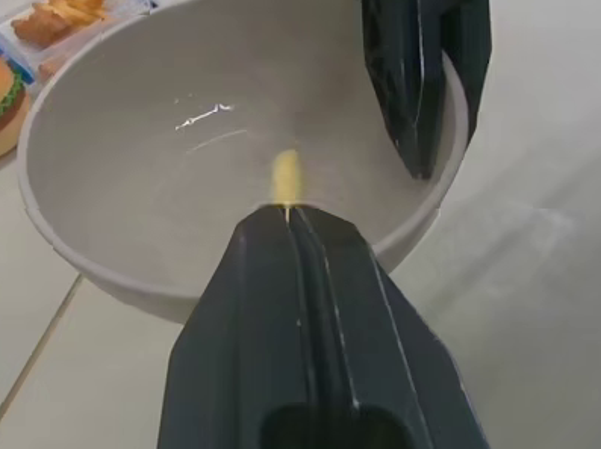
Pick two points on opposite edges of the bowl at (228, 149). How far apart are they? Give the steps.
Physical size ≈ 11.9 cm
Opposite edges: (24, 201), (462, 91)
Size in pixels = √((462 − 24)² + (201 − 91)²) = 452 px
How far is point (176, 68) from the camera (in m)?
0.214
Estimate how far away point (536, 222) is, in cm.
34.2
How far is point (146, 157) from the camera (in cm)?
20.9
